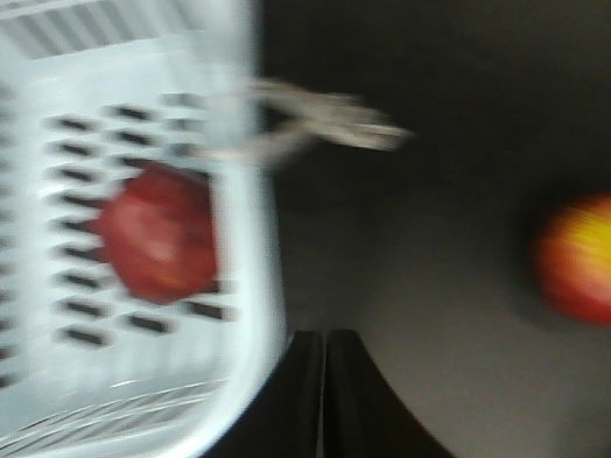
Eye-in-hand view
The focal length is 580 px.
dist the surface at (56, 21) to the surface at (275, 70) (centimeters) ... 14.3
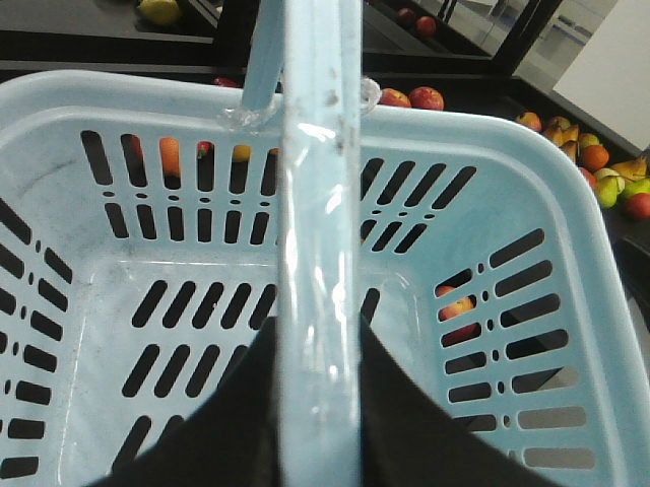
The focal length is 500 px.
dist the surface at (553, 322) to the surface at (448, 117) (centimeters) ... 10.7
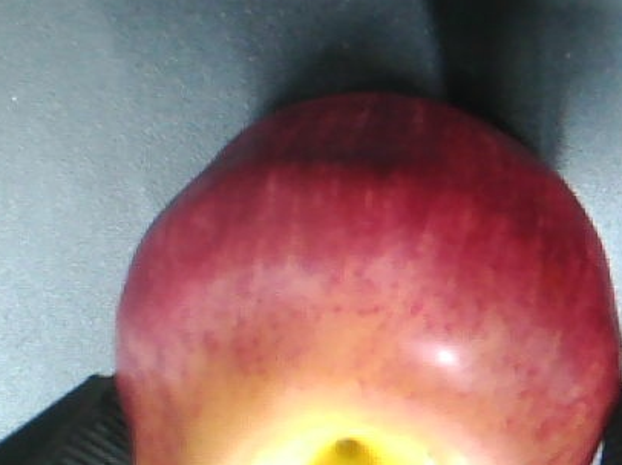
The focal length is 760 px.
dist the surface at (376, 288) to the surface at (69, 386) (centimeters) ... 12.3
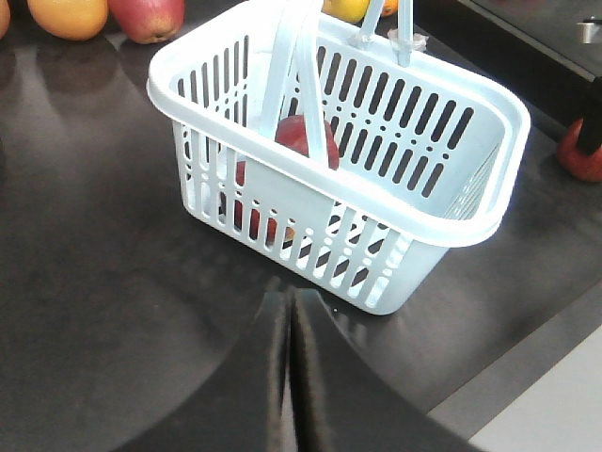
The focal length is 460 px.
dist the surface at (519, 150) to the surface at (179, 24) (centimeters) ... 46.6
